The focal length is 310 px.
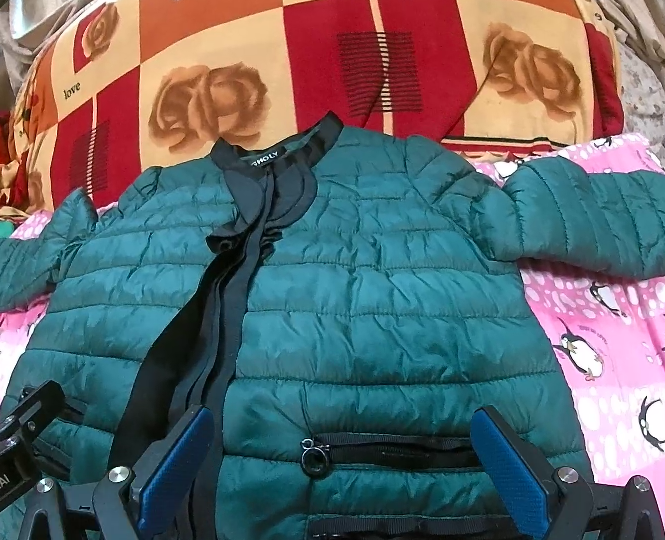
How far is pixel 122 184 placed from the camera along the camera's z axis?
42.1cm

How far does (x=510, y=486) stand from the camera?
6.3cm

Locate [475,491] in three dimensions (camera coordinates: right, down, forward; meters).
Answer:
(0.067, 0.098, 0.102)

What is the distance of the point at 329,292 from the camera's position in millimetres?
199

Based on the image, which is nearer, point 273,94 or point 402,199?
point 402,199

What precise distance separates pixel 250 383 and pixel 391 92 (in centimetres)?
39.7

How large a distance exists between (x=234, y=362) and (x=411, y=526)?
0.127 metres

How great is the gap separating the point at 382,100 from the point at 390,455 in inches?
16.15

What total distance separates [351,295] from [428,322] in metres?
0.052

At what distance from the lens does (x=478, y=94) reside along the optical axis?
0.361m

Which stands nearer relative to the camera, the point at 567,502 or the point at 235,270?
the point at 567,502

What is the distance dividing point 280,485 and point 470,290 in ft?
0.550

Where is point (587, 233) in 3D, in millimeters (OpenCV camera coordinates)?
(222, -44, 201)

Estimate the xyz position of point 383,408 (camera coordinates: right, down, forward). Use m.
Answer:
(0.025, 0.067, 0.137)

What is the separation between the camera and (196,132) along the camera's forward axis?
0.397 m

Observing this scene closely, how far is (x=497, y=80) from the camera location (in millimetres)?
357

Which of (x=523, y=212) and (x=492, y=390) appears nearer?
(x=492, y=390)

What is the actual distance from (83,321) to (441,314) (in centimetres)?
27.9

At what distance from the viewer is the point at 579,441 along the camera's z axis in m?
0.108

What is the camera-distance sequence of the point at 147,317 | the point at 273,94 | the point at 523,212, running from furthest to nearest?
the point at 273,94 > the point at 523,212 > the point at 147,317

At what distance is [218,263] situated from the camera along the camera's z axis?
0.722ft

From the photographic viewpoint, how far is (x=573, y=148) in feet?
1.035

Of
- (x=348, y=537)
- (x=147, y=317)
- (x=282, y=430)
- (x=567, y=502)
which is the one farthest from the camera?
(x=147, y=317)
